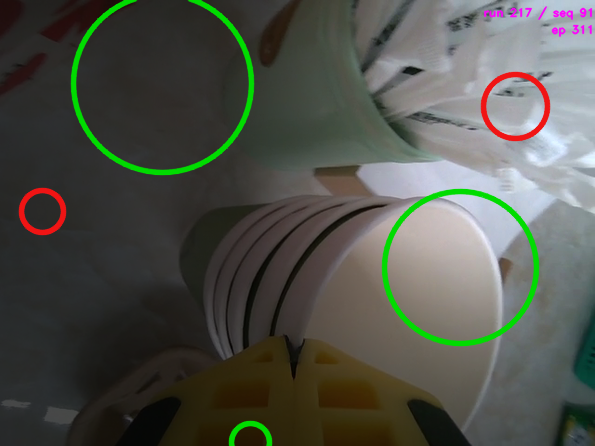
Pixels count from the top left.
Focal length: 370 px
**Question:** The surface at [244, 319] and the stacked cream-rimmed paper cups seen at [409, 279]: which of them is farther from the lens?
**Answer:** The stacked cream-rimmed paper cups seen at [409, 279]

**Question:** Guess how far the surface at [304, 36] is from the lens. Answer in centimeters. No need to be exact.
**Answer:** Around 16cm

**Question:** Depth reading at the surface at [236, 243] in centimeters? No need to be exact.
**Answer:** Around 14cm

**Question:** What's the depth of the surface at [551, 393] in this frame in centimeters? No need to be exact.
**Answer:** Around 54cm

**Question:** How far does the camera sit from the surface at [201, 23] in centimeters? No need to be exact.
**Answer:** Around 26cm

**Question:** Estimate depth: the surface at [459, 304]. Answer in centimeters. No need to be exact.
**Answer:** Around 14cm

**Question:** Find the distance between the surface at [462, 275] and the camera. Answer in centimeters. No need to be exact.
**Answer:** Around 13cm

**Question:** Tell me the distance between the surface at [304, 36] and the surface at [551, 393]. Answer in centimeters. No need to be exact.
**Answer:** Around 64cm

